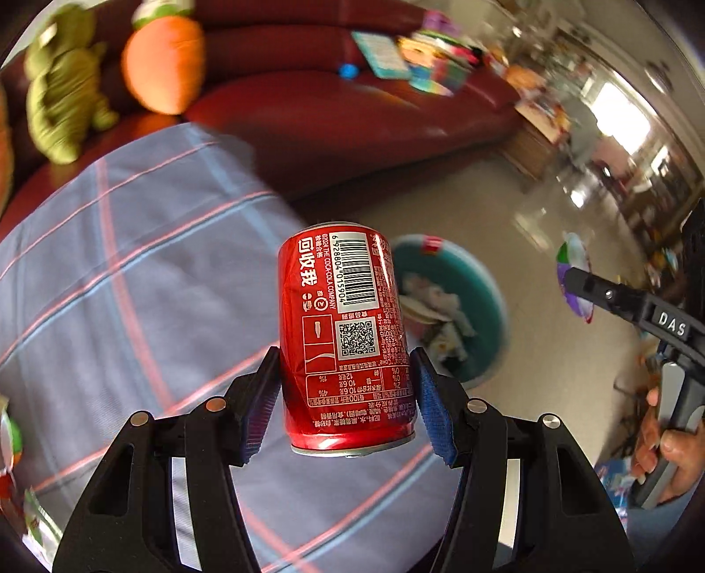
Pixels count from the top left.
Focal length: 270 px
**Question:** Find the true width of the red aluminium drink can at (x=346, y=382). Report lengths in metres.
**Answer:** Best guess: 0.051 m.

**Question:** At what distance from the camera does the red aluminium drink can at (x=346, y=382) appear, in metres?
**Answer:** 0.093 m from the camera.

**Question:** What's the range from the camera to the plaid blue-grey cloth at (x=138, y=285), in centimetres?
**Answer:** Its depth is about 20.7 cm.

